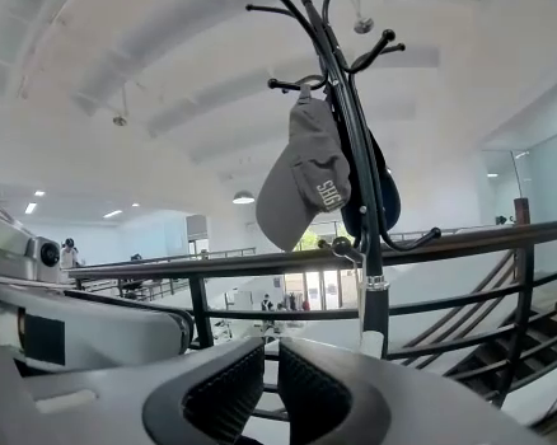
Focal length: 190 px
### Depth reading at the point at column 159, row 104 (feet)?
approx. 9.2 feet

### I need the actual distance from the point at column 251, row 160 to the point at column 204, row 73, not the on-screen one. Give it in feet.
approx. 8.7 feet

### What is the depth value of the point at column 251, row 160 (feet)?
approx. 16.4 feet

